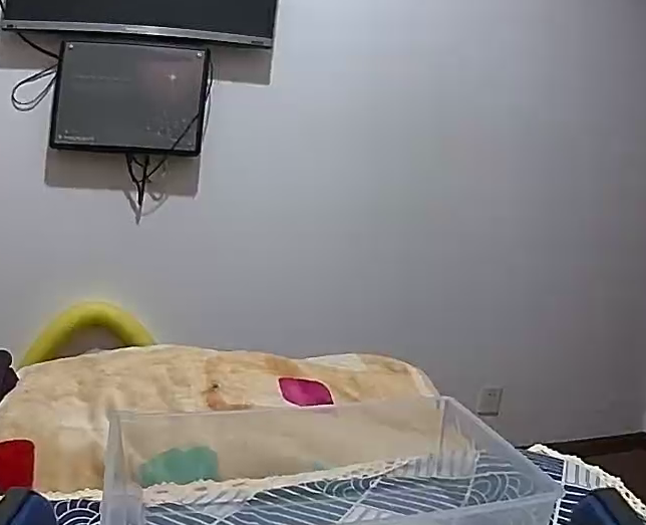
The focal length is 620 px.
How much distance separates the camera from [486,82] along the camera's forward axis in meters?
1.881

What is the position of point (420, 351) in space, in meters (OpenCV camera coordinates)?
(0.311, 0.281, 1.932)

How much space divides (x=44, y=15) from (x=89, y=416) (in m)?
1.142

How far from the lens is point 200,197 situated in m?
1.660

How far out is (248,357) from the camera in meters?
1.001

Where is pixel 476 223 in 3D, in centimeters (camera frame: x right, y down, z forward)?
(49.1, -13.0, 193.3)

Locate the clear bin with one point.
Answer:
[315,504]

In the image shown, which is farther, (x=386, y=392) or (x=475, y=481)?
(x=386, y=392)

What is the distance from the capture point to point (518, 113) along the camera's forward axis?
1.934 meters

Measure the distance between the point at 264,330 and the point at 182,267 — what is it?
0.301 m

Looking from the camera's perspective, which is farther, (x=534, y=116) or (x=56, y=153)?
(x=534, y=116)

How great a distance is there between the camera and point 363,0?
1.729 meters

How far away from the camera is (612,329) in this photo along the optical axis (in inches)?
85.89

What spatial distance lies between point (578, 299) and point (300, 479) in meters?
1.907

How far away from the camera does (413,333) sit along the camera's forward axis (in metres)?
1.914

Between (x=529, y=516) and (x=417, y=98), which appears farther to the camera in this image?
(x=417, y=98)

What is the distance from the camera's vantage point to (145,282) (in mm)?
1644

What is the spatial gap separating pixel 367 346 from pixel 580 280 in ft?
2.787
